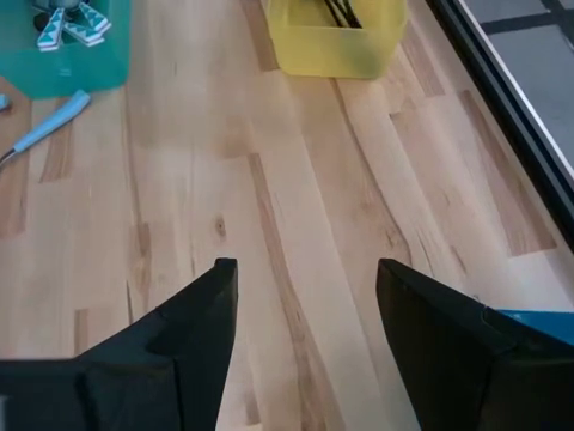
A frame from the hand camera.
Going by depth from the camera, is point x=285, y=339 the nearer one relative to point x=385, y=297? Answer: no
what is distance between point x=331, y=299 and point x=285, y=339
(in cm) Leave out the unit. Answer: 4.7
Which one is more distant from the lens: point x=331, y=299 or point x=201, y=140? Answer: point x=201, y=140
Work out how far point x=385, y=297 is from point x=555, y=358. (in cm) Leave out the unit. Answer: 4.5
What distance is point x=245, y=135 from the camera at? (in cm) Leave out the unit. Answer: 37.5
please estimate depth for point x=573, y=101
(in cm) Leave out the unit. Answer: 140.1
